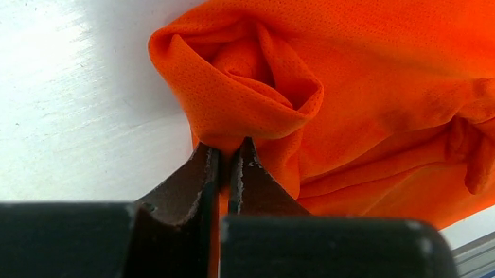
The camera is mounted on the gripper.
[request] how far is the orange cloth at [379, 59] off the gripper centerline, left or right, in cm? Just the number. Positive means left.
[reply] -6.2
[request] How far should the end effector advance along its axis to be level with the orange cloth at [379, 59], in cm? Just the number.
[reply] 3.3
